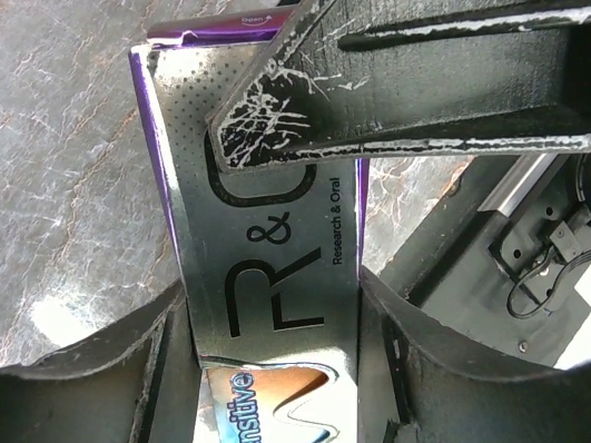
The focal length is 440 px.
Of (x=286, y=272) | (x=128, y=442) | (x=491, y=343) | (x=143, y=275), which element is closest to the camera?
(x=128, y=442)

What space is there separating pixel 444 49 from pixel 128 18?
0.197 m

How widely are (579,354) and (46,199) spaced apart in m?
0.367

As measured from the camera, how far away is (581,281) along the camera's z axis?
323 millimetres

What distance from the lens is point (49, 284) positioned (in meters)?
0.215

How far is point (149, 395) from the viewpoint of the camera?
0.077 metres

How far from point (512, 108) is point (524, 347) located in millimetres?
265

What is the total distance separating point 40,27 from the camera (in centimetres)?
21.3

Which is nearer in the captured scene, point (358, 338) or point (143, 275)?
point (358, 338)

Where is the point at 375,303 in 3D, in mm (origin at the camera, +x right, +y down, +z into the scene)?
(20, 20, 108)

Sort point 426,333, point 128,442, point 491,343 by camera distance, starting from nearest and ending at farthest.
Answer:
point 128,442 < point 426,333 < point 491,343

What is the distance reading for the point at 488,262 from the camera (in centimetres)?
29.8

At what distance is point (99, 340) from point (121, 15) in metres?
0.199

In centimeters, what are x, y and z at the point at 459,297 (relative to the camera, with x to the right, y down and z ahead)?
(10.8, 5.0, 29.0)

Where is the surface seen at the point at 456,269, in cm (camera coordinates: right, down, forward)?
(10.7, 3.2, 29.1)

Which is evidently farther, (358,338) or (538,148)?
(358,338)

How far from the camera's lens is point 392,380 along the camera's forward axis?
87 mm

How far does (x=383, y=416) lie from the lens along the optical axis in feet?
0.316

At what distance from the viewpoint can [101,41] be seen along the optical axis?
0.222 metres

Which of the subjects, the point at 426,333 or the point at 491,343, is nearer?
the point at 426,333

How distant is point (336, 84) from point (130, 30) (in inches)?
7.17

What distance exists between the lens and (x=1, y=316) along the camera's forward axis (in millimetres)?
208

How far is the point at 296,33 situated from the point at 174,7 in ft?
0.594
